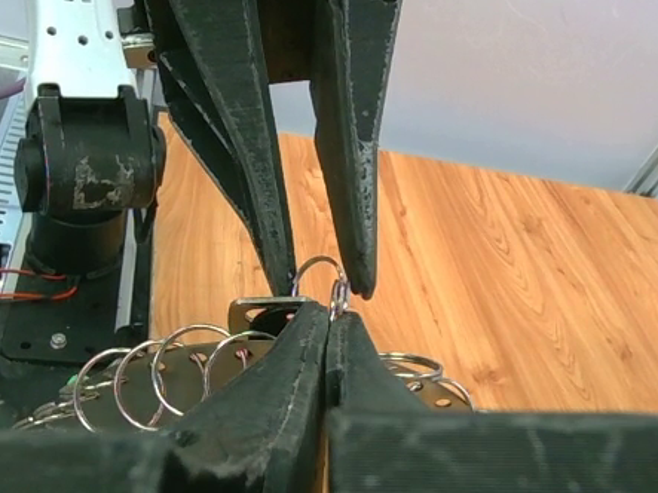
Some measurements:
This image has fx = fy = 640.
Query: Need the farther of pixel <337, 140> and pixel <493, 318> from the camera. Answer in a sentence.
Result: For pixel <337, 140> versus pixel <493, 318>, the deeper object is pixel <493, 318>.
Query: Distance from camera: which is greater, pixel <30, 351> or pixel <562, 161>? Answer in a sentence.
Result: When pixel <30, 351> and pixel <562, 161> are compared by camera distance, the farther is pixel <562, 161>.
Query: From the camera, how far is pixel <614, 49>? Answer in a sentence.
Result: By my estimate, pixel <614, 49> is 78.4 centimetres from the camera.
